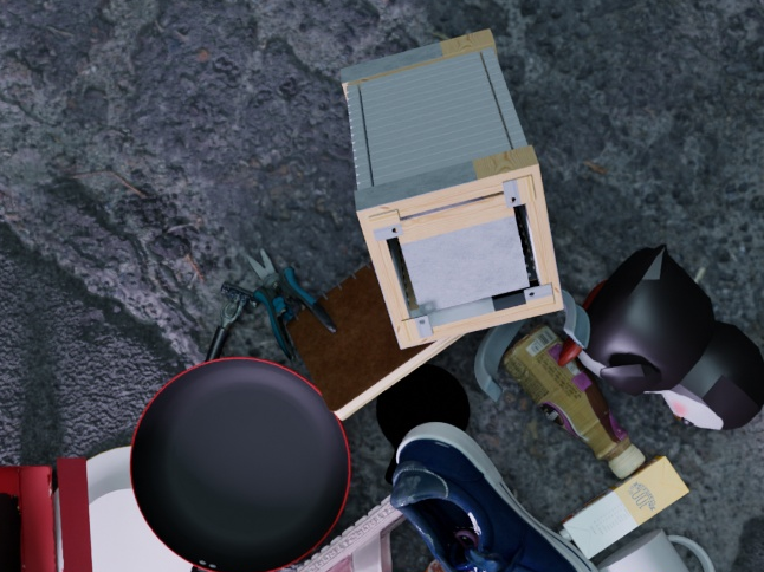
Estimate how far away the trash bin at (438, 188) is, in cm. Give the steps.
Edges: (411, 49), (482, 329)
Physical size ~ 25.5 cm
Apparent size = sqrt((482 - 411)**2 + (329 - 49)**2) = 289 px
Focal length ~ 1090 px
Distance = focal length * physical size / apparent size = 1090 * 25.5 / 289 = 96.2 cm
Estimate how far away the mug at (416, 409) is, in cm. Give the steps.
Edges: (376, 417), (466, 391)
Physical size ~ 9.0 cm
Apparent size = sqrt((466 - 376)**2 + (417 - 391)**2) = 94 px
Distance = focal length * physical size / apparent size = 1090 * 9.0 / 94 = 104.4 cm
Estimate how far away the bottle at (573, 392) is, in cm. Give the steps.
Edges: (518, 339), (635, 471)
Physical size ~ 17.1 cm
Apparent size = sqrt((635 - 518)**2 + (471 - 339)**2) = 176 px
Distance = focal length * physical size / apparent size = 1090 * 17.1 / 176 = 105.9 cm
